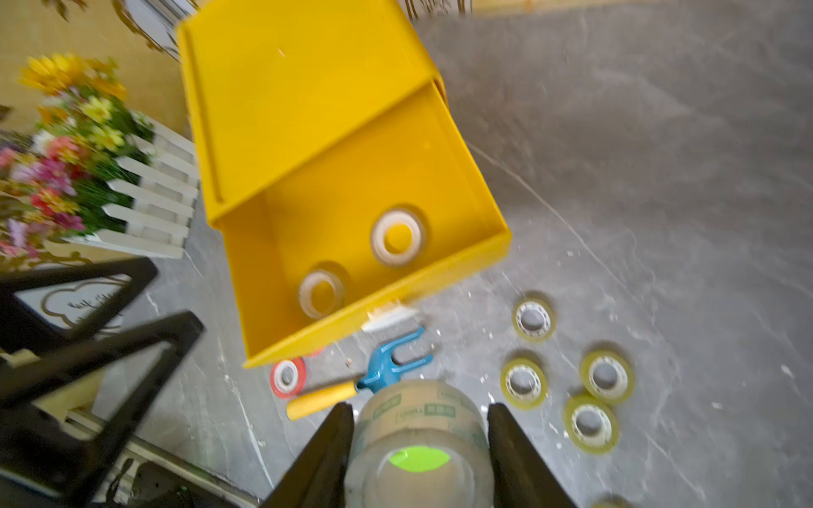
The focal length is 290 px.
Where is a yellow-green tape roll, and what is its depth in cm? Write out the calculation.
Pixel: (597, 441)
Endpoints: (569, 435), (613, 413)
Span in the image = √((613 − 569)² + (435 − 413)²) = 49 px
Actual span ≈ 4.8 cm
Distance from the camera = focal length × actual span ÷ span in the image = 290 × 4.8 ÷ 49 = 28.4 cm
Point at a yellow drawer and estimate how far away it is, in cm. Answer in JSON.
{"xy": [357, 103], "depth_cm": 18.6}
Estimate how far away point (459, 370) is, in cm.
34.5
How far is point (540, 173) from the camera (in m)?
0.37
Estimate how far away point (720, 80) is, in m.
0.33
